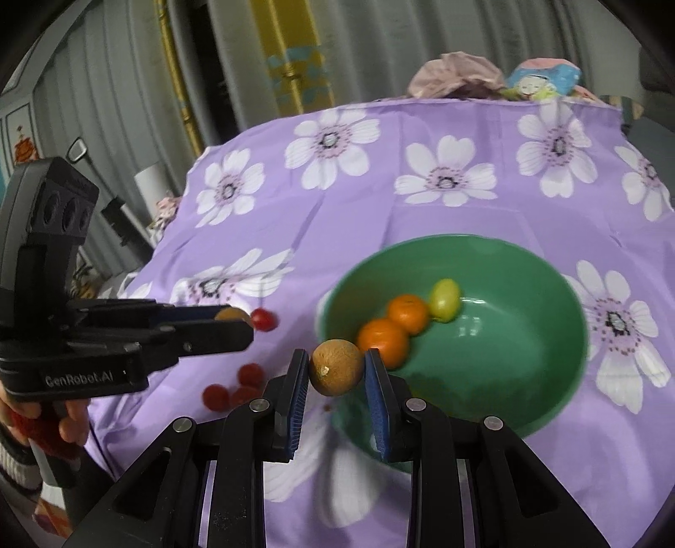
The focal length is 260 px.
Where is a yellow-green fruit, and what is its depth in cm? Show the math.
Pixel: (444, 298)
Edges: (444, 278), (444, 323)
Size in the image = 323 − 278 = 45 px
Real size ≈ 4.5 cm
Distance = focal length × real size / size in the image = 260 × 4.5 / 45 = 26.0 cm
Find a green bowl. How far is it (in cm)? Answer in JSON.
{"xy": [464, 242], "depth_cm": 23.7}
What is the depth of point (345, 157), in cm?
57.2
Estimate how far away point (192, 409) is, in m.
0.232
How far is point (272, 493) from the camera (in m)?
0.143
